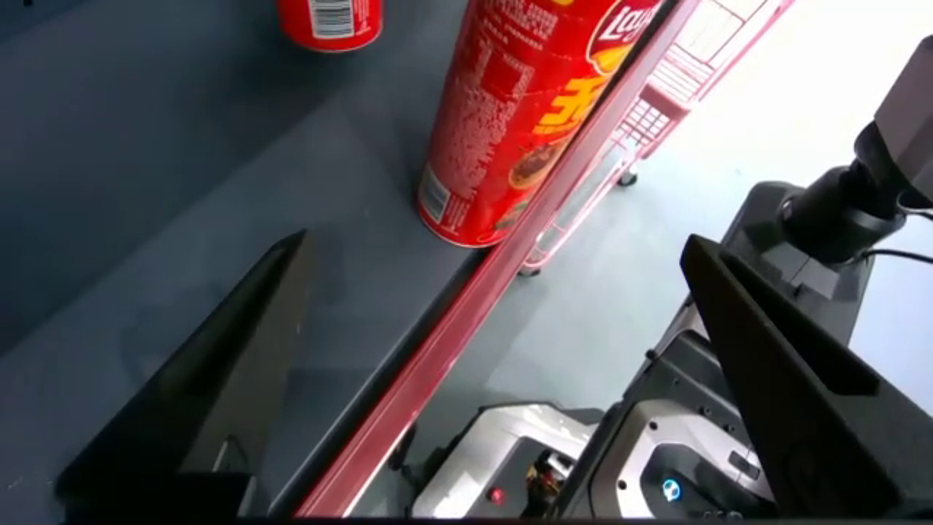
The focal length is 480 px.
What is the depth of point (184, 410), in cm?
7.3
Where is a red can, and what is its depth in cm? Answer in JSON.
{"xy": [543, 48], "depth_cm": 17.4}
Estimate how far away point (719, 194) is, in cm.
166.8
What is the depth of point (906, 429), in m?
0.08
